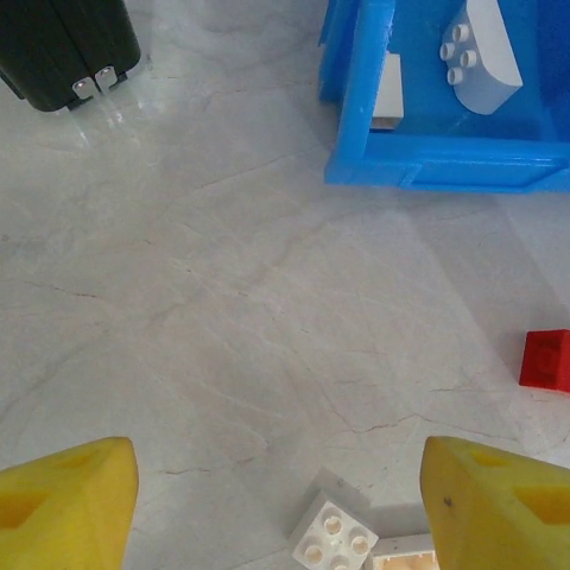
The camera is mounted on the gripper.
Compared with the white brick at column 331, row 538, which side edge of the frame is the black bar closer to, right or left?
Left

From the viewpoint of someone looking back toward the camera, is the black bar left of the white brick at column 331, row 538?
No

